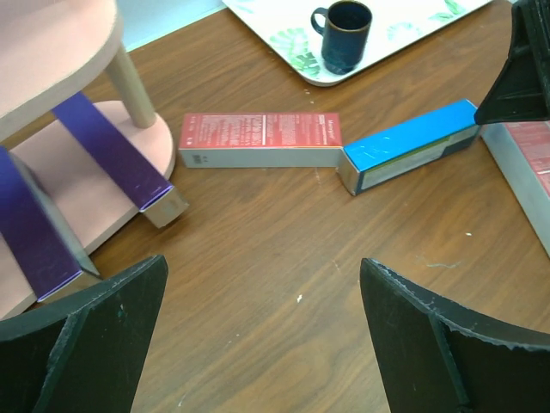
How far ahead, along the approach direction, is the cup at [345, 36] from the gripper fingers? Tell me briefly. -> Around 38.0 centimeters to go.
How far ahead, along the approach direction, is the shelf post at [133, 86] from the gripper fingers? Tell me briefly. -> Around 27.2 centimeters to go.
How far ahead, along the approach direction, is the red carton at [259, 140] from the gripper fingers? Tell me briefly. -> Around 24.8 centimeters to go.
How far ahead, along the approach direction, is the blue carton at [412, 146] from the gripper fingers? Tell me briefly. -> Around 23.1 centimeters to go.
